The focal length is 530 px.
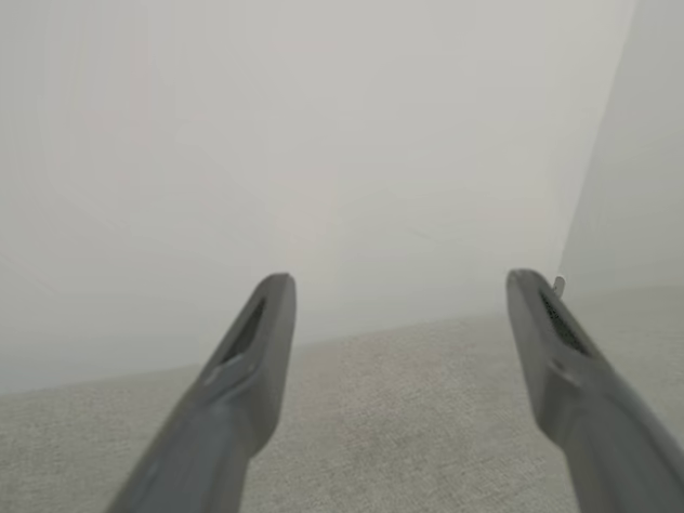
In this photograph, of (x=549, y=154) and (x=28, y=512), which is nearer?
(x=28, y=512)

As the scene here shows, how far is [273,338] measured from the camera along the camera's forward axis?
9.2cm

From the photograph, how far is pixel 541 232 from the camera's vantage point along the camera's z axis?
2.224 feet

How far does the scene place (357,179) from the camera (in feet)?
1.720

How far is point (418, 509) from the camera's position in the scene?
256 millimetres

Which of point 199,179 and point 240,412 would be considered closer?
point 240,412

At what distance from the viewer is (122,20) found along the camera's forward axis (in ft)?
1.260

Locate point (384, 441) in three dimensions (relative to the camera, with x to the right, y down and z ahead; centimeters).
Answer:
(2.4, 10.0, 29.8)

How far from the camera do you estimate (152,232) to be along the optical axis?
0.458 metres

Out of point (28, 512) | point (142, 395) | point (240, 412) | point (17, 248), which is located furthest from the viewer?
point (17, 248)

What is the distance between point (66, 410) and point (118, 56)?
24.2cm

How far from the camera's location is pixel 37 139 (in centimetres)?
39.6

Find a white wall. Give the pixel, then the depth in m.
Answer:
[148,50], 0.399 m

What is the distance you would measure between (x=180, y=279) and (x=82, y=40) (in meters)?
0.206

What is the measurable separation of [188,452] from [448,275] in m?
0.579

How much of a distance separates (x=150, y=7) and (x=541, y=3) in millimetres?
393

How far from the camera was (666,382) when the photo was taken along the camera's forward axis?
368 millimetres

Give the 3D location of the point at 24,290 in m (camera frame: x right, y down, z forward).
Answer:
(-0.240, 0.025, 0.434)
